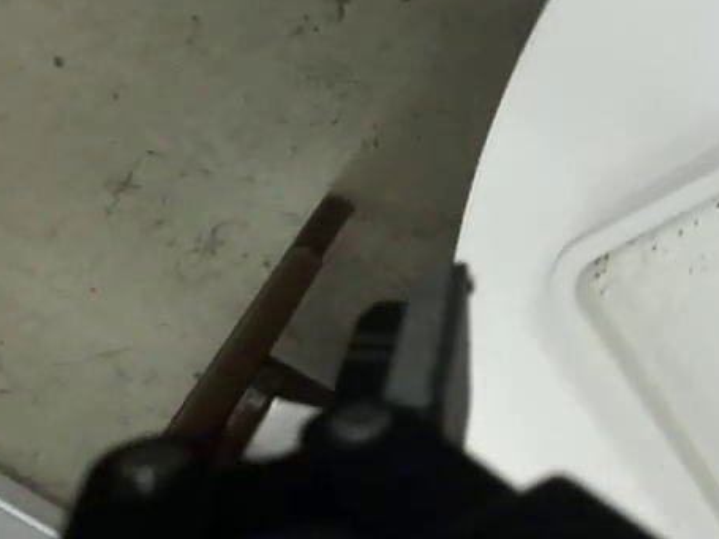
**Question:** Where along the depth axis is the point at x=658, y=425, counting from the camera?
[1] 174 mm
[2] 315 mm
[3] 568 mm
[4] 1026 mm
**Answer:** [3] 568 mm

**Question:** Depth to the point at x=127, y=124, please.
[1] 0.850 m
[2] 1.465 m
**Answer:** [2] 1.465 m

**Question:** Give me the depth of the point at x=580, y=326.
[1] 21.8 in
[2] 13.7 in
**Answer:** [1] 21.8 in

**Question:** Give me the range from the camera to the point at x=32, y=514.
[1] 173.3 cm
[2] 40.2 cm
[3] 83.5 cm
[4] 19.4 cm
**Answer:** [1] 173.3 cm

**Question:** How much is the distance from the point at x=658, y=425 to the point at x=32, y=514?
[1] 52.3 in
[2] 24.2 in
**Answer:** [1] 52.3 in

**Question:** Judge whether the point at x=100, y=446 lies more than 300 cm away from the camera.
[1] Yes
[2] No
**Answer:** [2] No

